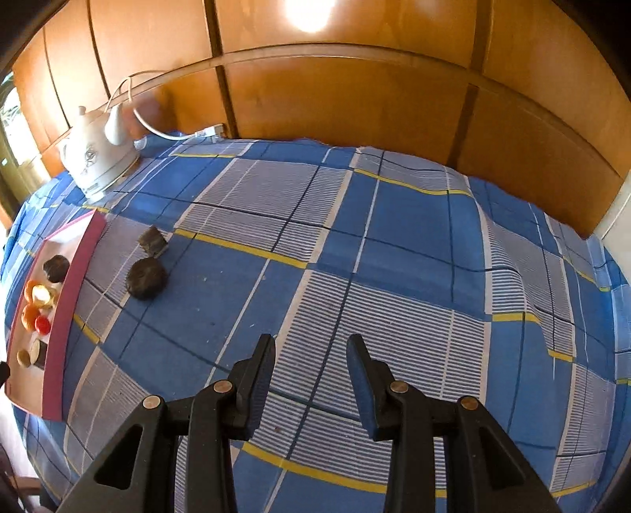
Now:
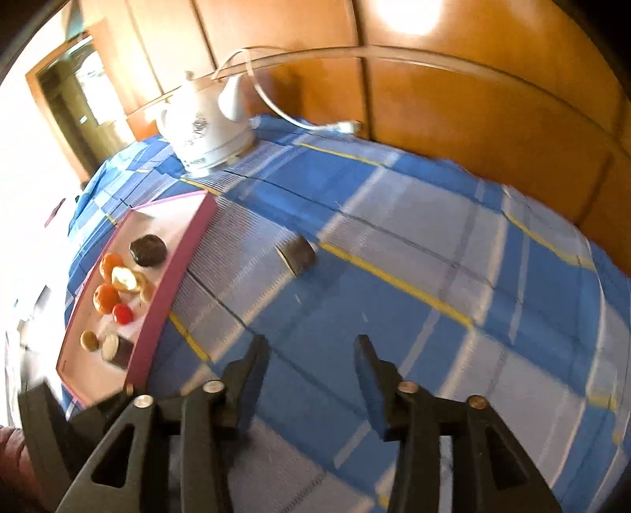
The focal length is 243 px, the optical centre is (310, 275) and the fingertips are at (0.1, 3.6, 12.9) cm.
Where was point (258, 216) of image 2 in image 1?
[133, 221]
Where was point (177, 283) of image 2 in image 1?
[77, 289]
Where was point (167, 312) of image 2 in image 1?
[71, 314]
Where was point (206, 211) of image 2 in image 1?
[95, 227]
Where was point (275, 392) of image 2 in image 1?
[142, 354]
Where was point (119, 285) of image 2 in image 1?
[38, 303]
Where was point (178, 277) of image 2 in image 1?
[77, 284]
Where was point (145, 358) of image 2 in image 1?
[57, 354]
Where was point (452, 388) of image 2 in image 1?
[289, 324]
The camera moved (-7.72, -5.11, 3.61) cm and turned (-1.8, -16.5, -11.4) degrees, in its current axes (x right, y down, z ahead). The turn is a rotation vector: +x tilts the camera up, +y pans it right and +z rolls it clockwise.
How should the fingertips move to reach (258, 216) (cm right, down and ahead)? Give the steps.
In image 1: (133, 221)
Lens distortion: too large to triangulate
Depth ≈ 27.9 cm
Right of the camera ≈ -6.1 cm
Down from the camera ≈ -7.1 cm
Offset = (right, down, depth) − fingertips = (-6.1, -7.1, 27.9) − (0.1, 3.6, 12.9) = (-6.2, -10.7, 15.0) cm
Between the fingers? no
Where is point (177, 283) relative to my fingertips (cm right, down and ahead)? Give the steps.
In image 1: (77, 289)
Lens distortion: too large to triangulate
Depth ≈ 23.5 cm
Right of the camera ≈ -14.4 cm
Down from the camera ≈ 0.8 cm
Offset = (right, down, depth) − fingertips = (-14.4, 0.8, 23.5) − (0.1, 3.6, 12.9) = (-14.5, -2.8, 10.6) cm
Between the fingers? no
